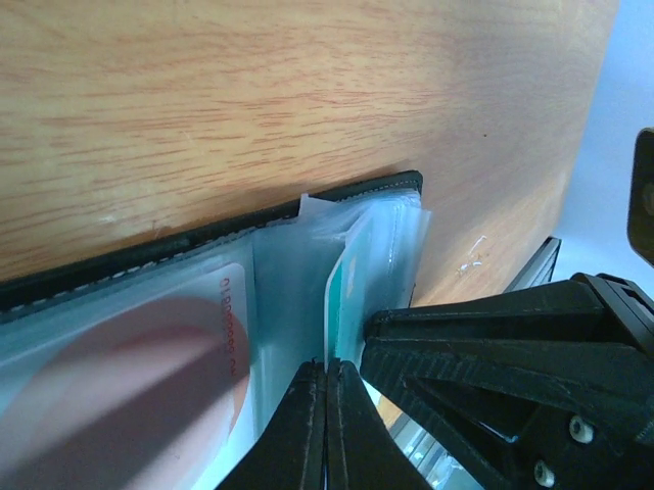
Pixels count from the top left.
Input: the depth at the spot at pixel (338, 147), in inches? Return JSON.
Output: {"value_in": 4.7}
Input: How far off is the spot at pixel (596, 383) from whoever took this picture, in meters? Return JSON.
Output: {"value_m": 0.102}
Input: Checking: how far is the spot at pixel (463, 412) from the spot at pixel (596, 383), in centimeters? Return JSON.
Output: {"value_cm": 4.9}
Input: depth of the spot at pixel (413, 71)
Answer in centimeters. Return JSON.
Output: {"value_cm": 14.0}
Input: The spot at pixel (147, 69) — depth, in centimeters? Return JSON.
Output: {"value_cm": 7.0}
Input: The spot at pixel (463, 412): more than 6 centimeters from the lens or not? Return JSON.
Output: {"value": true}
